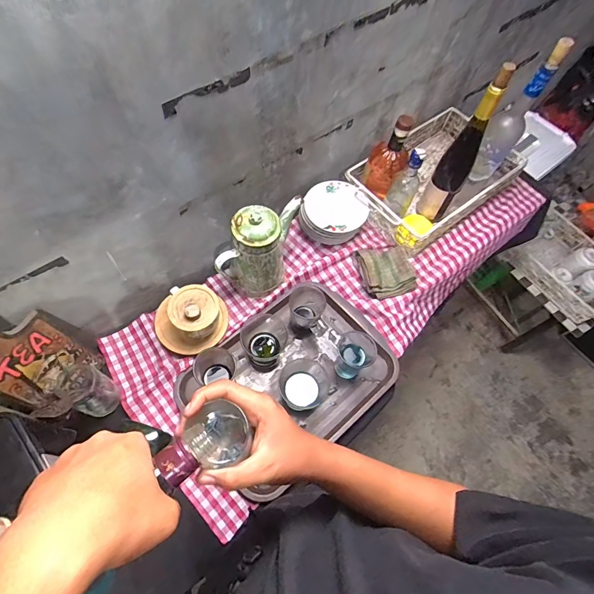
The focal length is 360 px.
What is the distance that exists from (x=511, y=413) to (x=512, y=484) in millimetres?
276

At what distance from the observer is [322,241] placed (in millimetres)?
901

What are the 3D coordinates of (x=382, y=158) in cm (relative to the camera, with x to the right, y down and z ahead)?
(19.3, -31.6, 84.5)

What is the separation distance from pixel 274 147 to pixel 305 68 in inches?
5.58

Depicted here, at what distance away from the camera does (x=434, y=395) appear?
5.027 ft

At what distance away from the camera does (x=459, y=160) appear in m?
0.795

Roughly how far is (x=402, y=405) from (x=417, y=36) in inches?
49.02

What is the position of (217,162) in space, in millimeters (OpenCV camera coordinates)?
(-142, -237, 631)

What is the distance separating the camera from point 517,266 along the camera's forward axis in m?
1.358

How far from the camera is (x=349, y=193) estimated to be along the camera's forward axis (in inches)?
34.66

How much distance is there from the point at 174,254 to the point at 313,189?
36.8 cm

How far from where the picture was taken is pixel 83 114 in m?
0.418

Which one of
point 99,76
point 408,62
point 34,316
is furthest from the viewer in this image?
point 408,62

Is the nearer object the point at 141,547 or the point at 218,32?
the point at 141,547

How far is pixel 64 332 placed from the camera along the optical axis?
672 mm

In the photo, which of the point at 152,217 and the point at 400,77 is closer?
the point at 152,217

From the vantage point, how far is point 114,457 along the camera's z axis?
0.235 meters

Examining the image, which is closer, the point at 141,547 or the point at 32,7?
the point at 141,547

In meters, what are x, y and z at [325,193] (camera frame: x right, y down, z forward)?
(0.065, -0.249, 0.874)

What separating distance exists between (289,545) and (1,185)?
518 mm

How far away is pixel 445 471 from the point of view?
4.647 ft

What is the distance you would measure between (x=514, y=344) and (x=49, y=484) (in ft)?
6.064

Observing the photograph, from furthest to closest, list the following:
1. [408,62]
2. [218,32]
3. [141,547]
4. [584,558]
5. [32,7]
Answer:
[408,62], [218,32], [32,7], [584,558], [141,547]
